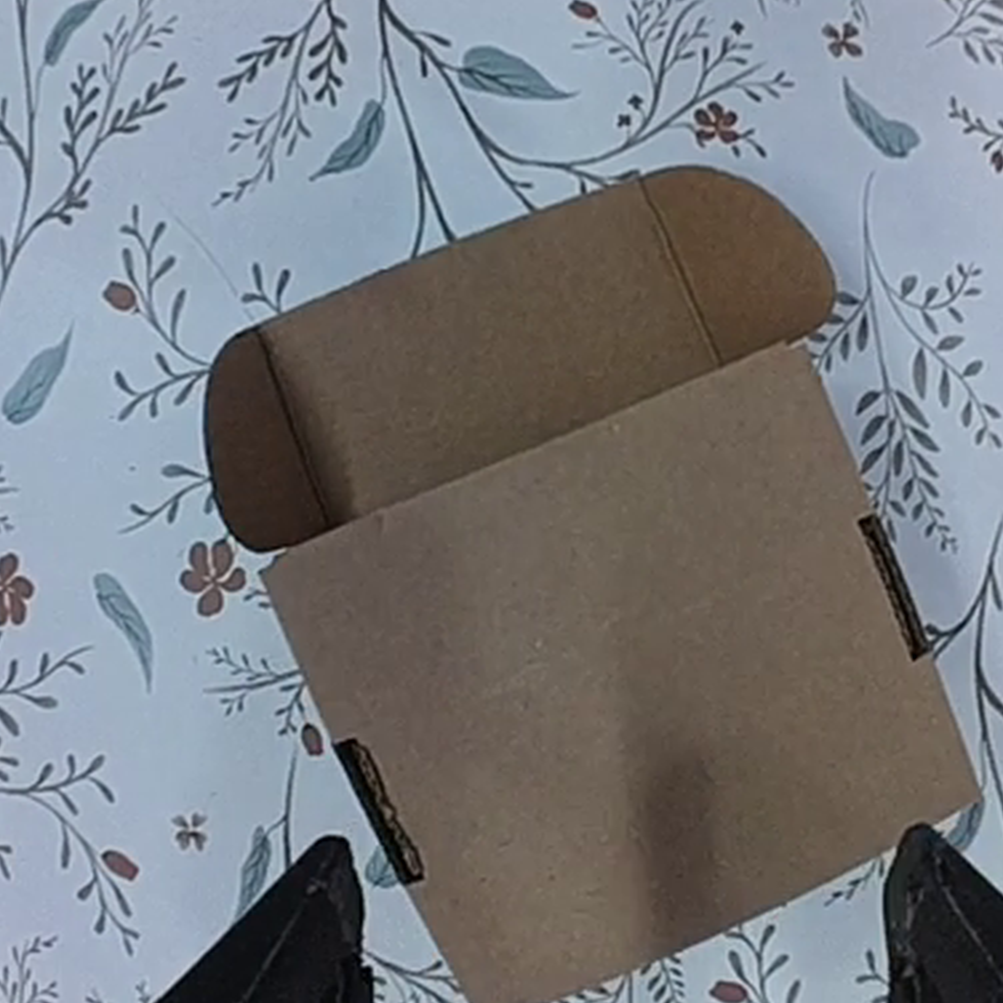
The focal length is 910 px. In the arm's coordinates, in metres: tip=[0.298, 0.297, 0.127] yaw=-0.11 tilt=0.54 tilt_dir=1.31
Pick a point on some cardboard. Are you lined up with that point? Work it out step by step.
Cardboard: at (604, 633)
Spot straight below the gripper: (590, 744)
Error right in the image ~ 0.003 m
Error up in the image ~ 0.020 m
Image right, in the arm's axes = (cos(yaw), sin(yaw)) = (cos(-0.11), sin(-0.11)) = (0.994, -0.110)
Image up, in the arm's axes = (-sin(yaw), cos(yaw)) = (0.110, 0.994)
Move = error right * image right + error up * image up = 0.003 * (0.994, -0.110) + 0.020 * (0.110, 0.994) = (0.005, 0.020) m
Goal = tip + move = (0.298, 0.297) + (0.005, 0.020) = (0.303, 0.317) m
Distance to move = sqrt(0.005**2 + 0.020**2) = 0.021 m
Lined up (within 0.02 m)? 0.021 >= 0.02, so no
